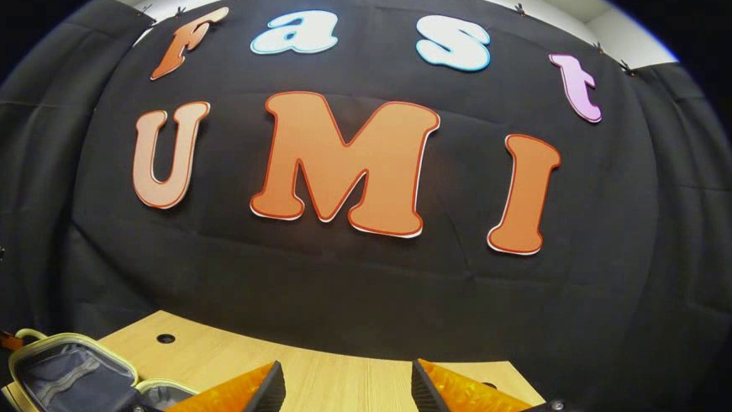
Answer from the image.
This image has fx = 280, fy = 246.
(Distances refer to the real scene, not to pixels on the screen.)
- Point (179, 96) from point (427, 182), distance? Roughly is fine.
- About 67 cm
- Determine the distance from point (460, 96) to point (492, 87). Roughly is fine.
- About 9 cm
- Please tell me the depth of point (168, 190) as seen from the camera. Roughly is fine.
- About 54 cm
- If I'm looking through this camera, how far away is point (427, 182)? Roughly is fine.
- About 54 cm
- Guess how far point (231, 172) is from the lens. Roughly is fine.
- About 56 cm
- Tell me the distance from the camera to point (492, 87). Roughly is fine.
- About 54 cm
